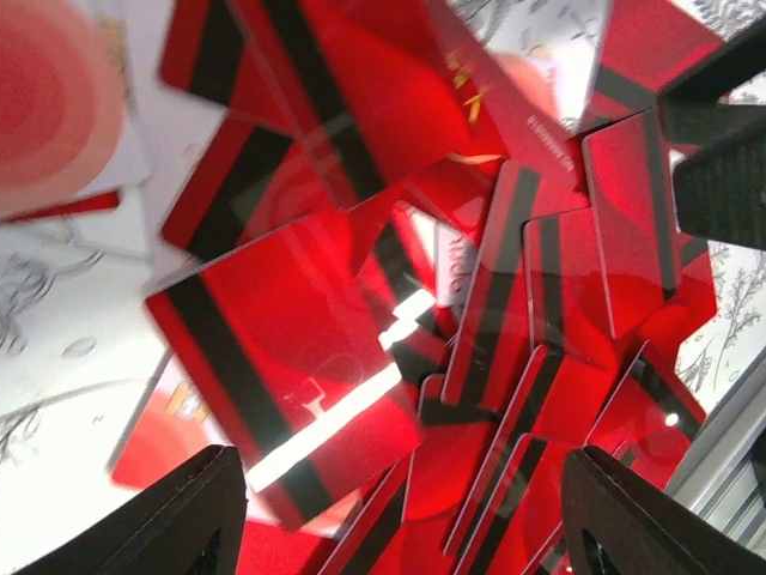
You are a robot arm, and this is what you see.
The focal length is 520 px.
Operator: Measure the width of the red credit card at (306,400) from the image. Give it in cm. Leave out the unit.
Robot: 5.3
